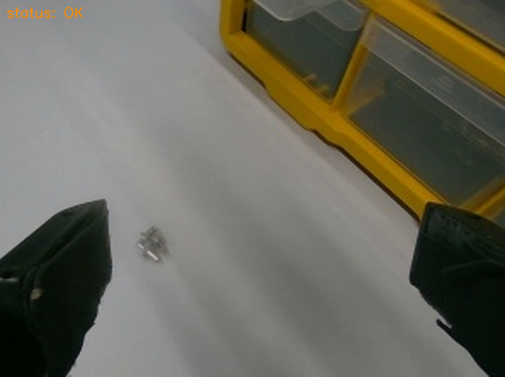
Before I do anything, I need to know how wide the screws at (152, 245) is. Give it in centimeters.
1.8

